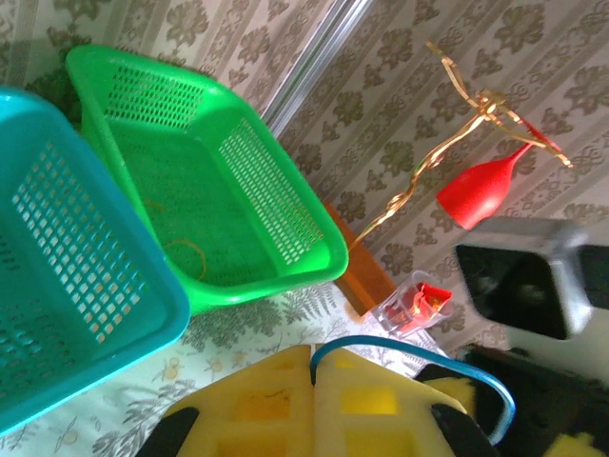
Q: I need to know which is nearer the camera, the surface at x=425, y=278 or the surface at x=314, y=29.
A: The surface at x=425, y=278, I think.
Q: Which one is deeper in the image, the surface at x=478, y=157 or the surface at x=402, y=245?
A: The surface at x=402, y=245 is the farther one.
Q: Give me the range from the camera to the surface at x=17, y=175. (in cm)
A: I'd estimate 33.4 centimetres.
